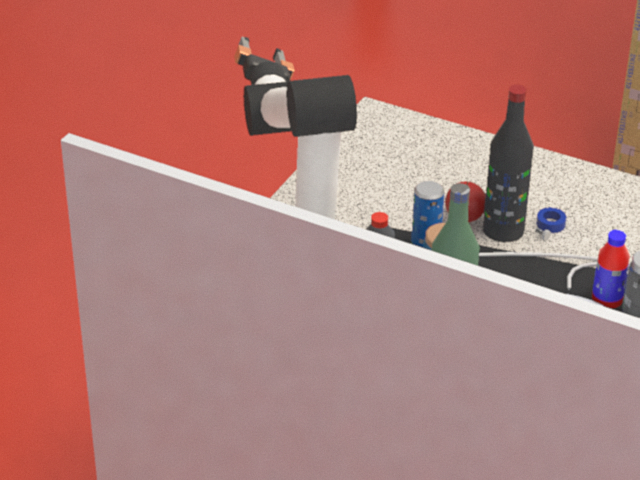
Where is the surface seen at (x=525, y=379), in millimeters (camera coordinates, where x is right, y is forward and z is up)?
(270, 2131, -184)

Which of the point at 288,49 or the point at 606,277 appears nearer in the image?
the point at 606,277

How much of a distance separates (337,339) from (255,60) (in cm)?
75.5

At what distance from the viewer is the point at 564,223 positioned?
2.926m

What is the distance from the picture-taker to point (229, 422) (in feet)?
8.124

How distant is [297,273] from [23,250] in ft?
6.191

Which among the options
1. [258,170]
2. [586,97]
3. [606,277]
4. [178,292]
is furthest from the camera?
[586,97]

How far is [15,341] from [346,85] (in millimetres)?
1568

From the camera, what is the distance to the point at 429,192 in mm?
2793

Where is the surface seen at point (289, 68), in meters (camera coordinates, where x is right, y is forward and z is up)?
(-0.055, 2.903, 0.308)

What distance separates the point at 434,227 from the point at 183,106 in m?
1.903

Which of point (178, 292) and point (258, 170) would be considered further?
point (258, 170)

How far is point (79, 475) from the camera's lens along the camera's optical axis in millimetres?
3384

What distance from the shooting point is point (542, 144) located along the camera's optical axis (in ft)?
14.311

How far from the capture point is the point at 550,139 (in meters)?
4.381

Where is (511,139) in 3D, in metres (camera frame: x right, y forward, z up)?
(0.329, 2.781, 0.173)

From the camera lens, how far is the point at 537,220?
9.628 feet

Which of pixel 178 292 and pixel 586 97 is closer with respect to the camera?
pixel 178 292

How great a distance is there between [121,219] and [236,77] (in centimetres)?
231.7

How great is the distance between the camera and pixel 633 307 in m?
2.705

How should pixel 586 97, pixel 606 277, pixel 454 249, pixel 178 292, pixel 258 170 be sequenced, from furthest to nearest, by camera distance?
pixel 586 97, pixel 258 170, pixel 606 277, pixel 454 249, pixel 178 292

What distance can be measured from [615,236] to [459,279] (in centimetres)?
68.3

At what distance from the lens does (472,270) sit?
208.1cm
